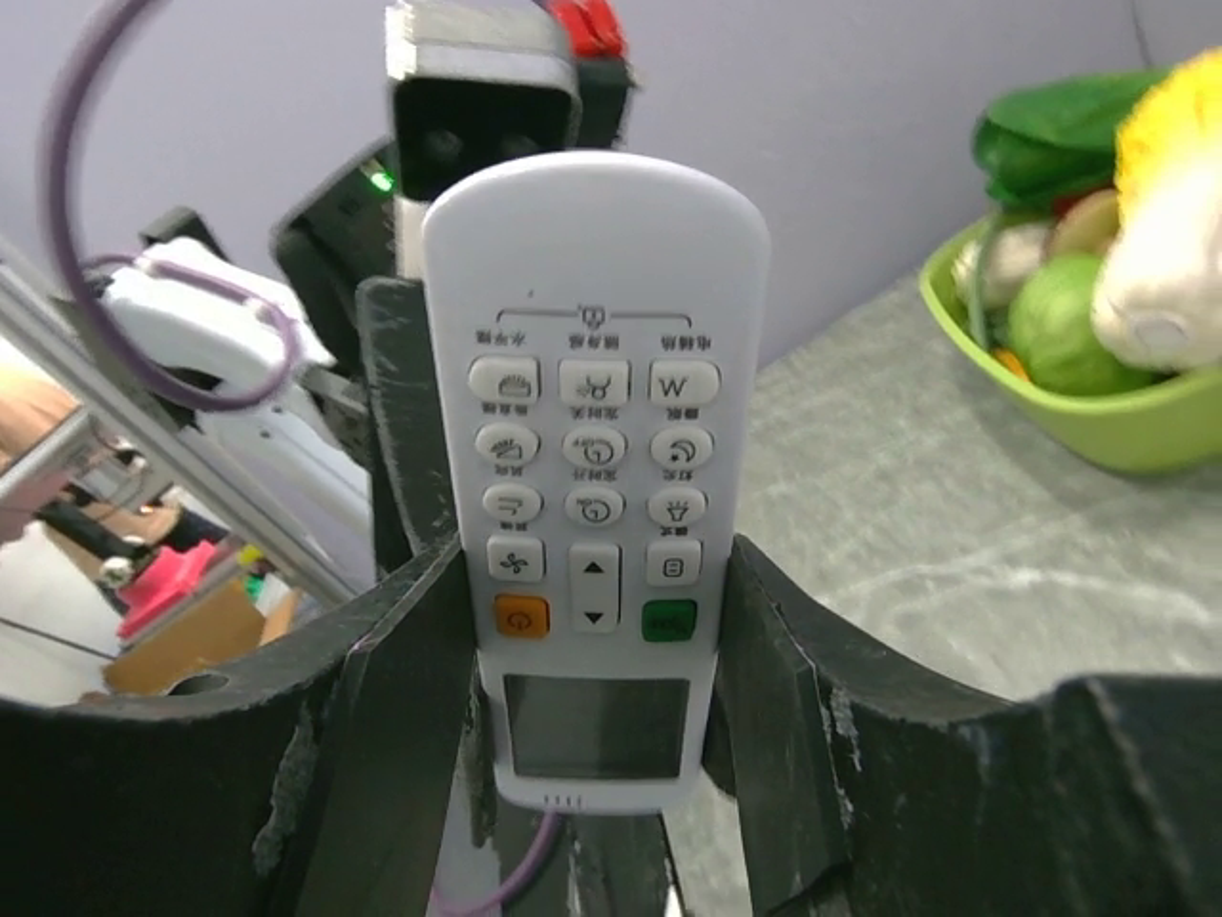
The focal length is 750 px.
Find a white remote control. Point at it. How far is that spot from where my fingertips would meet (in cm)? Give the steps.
Where the fingertips would meet: at (598, 548), depth ≈ 14.9 cm
White remote control: at (596, 277), depth ≈ 10.5 cm
Forward = object depth − fingertip depth = 10.5 − 14.9 = -4.4 cm
Right of the fingertips ≈ 0.1 cm
Down from the fingertips ≈ -4.3 cm
Distance = √(forward² + right² + down²) = √((-4.4)² + 0.1² + (-4.3)²) = 6.2 cm
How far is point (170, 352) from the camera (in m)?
0.425
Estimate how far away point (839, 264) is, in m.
0.795
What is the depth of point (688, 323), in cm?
10.8
